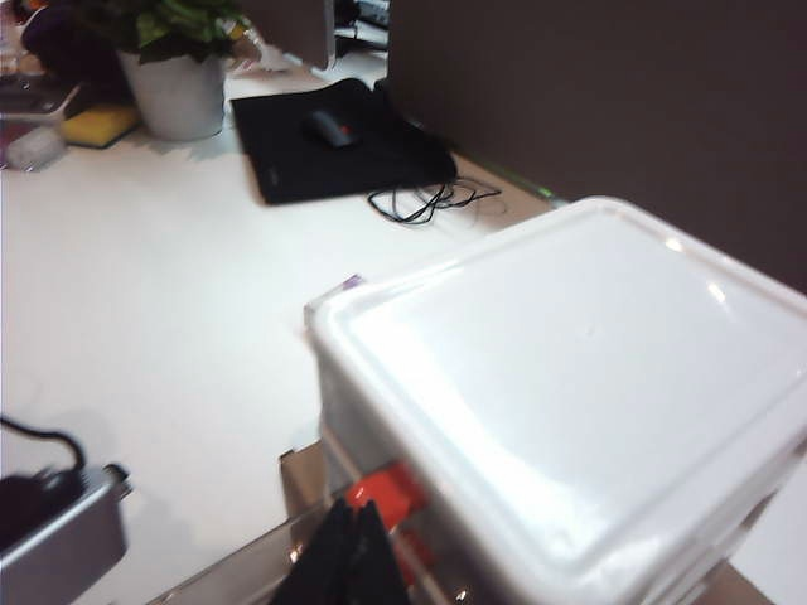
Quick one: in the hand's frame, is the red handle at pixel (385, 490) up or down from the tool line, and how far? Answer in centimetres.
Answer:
Down 6.2 centimetres.
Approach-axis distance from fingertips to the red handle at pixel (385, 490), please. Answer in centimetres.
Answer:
5.9 centimetres.
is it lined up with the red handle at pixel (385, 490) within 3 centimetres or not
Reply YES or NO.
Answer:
NO
